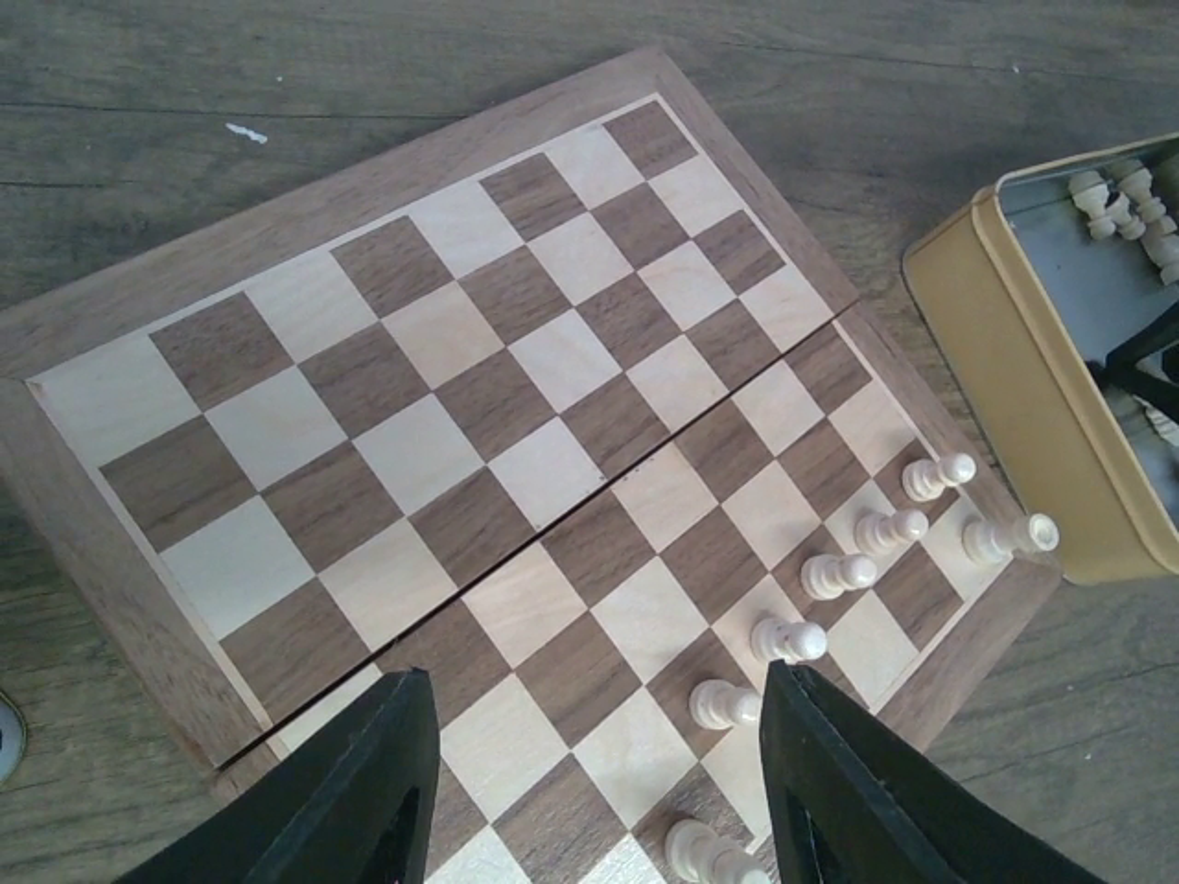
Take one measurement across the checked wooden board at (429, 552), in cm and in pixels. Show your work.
Actual size ≈ 28.4 cm
Edges: (172, 724), (842, 278)
Apparent size = √((842 − 172)² + (724 − 278)²) = 805 px
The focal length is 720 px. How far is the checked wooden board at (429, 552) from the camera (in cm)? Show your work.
Depth = focal length × actual size ÷ apparent size = 720 × 28.4 ÷ 805 = 25.4 cm
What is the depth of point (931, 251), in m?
0.332
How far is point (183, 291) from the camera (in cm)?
22.3
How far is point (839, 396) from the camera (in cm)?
28.6
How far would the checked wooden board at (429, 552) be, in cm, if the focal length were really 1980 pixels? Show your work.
Depth = focal length × actual size ÷ apparent size = 1980 × 28.4 ÷ 805 = 69.9 cm
